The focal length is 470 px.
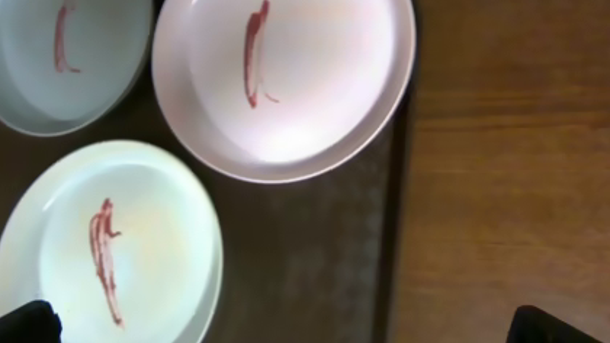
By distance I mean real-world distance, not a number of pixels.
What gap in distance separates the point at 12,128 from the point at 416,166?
0.343m

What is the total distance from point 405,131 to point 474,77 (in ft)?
0.187

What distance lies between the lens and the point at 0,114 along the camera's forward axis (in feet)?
1.246

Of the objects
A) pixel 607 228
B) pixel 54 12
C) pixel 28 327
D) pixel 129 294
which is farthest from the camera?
pixel 54 12

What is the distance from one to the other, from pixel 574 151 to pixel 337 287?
0.170m

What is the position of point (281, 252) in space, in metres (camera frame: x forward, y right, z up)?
(0.328, -0.017, -0.055)

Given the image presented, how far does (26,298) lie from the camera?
347 millimetres

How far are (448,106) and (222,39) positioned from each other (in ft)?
0.552

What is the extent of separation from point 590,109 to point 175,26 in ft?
0.938

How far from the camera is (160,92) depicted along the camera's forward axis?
340 mm

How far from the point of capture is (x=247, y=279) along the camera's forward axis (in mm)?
330

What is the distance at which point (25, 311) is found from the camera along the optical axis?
0.276 feet

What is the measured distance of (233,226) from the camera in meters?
0.339

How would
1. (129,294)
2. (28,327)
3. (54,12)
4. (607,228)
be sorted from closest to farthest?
(28,327) → (607,228) → (129,294) → (54,12)

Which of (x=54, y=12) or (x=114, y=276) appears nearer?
(x=114, y=276)

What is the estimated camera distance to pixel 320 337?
313 mm

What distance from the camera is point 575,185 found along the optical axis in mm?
294

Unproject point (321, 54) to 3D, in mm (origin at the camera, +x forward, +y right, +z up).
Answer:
(332, 11, 83)

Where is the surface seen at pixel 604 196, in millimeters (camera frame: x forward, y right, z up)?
(289, 178, -15)

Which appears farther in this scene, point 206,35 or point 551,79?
point 206,35

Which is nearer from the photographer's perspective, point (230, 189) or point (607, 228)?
point (607, 228)

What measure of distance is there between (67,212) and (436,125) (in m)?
0.284

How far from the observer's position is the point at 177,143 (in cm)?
35.9
